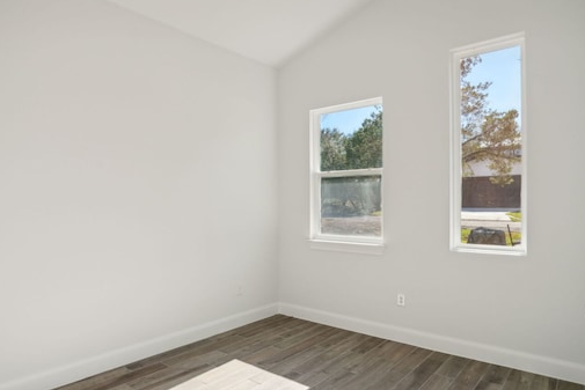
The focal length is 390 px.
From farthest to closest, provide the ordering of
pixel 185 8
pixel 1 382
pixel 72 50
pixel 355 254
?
pixel 355 254, pixel 185 8, pixel 72 50, pixel 1 382

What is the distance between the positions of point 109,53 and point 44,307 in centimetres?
197

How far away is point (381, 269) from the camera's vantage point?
12.5ft

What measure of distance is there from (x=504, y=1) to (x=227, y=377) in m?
3.60

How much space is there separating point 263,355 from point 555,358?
222 cm

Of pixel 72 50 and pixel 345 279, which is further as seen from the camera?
pixel 345 279

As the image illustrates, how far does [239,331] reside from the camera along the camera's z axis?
394cm

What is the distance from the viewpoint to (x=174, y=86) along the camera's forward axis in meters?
3.54

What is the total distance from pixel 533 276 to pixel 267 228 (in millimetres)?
2593

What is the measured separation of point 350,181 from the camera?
13.8ft

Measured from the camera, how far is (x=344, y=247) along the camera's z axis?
4.05 meters

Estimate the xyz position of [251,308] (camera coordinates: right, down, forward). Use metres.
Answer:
(-0.45, 1.27, 4.27)

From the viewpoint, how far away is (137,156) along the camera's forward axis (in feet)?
10.6

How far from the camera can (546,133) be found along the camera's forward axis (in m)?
3.00

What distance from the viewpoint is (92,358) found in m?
2.87

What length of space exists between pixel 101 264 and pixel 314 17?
9.84ft

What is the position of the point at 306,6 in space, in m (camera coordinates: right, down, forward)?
(0.12, -1.75, 3.73)

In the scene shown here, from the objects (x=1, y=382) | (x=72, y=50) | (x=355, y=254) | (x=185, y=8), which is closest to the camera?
(x=1, y=382)

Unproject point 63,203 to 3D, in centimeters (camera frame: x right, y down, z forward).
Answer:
(-167, 6, 275)

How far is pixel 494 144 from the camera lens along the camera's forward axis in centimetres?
328

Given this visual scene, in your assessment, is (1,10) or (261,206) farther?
(261,206)

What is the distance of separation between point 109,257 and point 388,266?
8.18ft

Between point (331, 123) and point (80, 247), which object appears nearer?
point (80, 247)
